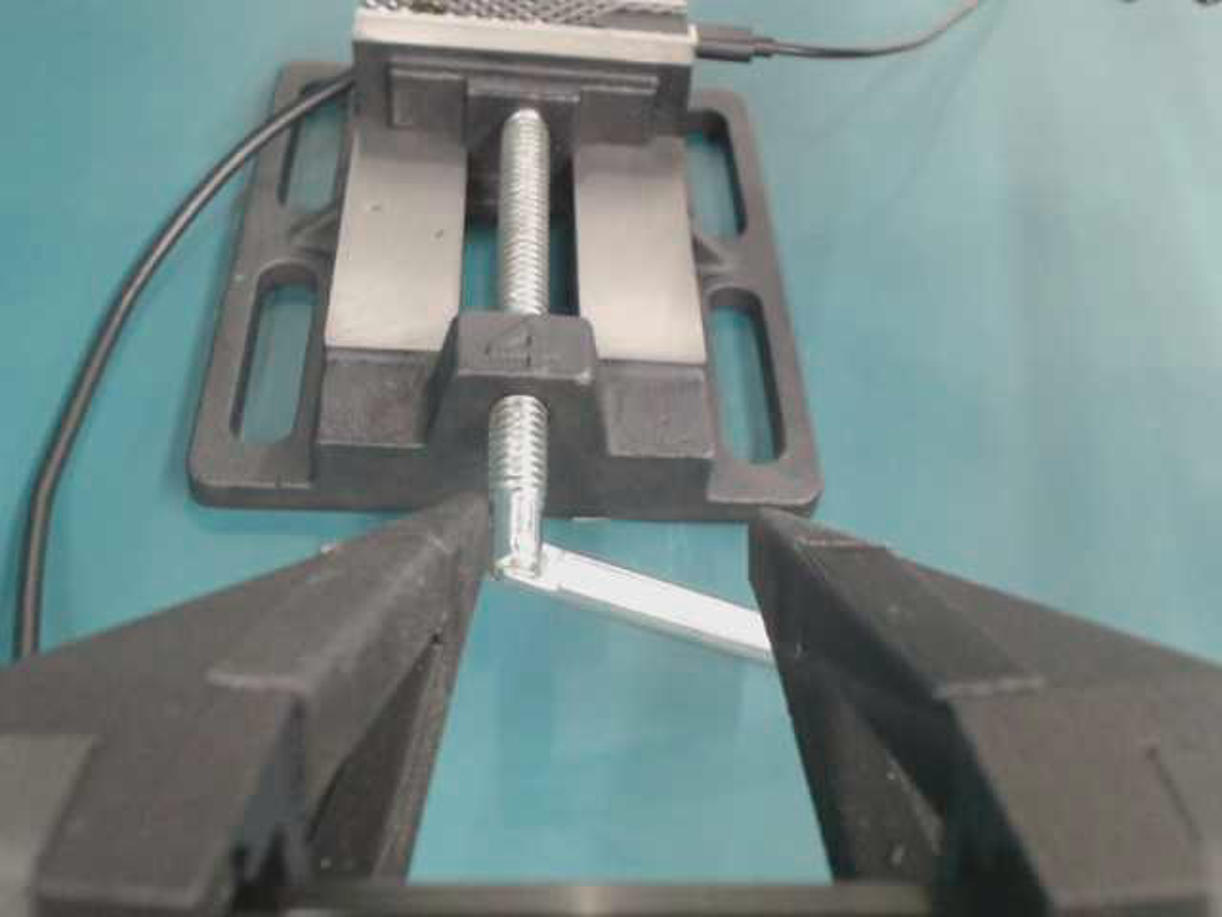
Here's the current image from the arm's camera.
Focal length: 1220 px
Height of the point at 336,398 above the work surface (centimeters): 3.1
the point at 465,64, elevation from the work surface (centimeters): 5.2
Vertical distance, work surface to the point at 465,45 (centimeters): 5.6
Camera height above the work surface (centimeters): 26.5
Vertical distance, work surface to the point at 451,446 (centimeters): 3.2
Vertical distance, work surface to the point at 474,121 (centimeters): 3.8
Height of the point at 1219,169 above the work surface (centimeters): 0.0
